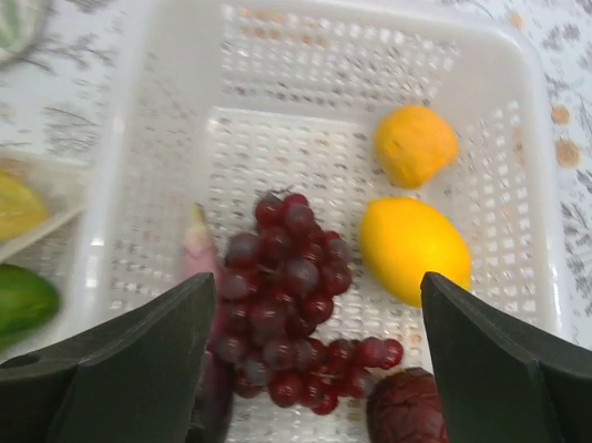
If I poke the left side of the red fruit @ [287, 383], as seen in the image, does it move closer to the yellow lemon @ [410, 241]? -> yes
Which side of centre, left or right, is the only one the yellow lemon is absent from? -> left
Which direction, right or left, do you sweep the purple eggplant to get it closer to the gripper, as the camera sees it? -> right
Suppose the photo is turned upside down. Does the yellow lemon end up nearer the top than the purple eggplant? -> no
